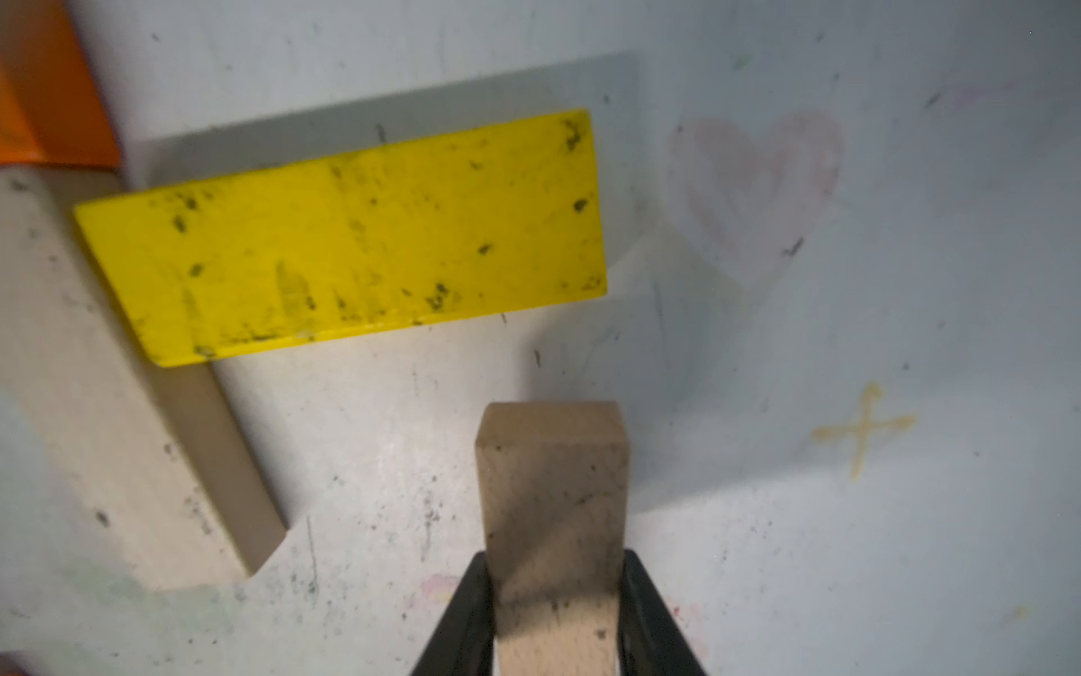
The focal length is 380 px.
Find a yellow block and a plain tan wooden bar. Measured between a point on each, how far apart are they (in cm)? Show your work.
Yellow block: at (452, 226), depth ≈ 6.9 cm
Plain tan wooden bar: at (564, 454), depth ≈ 7.1 cm
Offset in the image plane ≈ 4.4 cm
Depth offset = 7.1 - 6.9 = 0.2 cm
Total distance = √(offset in the image plane² + depth offset²) = √(4.4² + 0.2²) = 4.4 cm
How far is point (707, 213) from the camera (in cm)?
8.0
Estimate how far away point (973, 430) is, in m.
0.099
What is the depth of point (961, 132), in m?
0.076
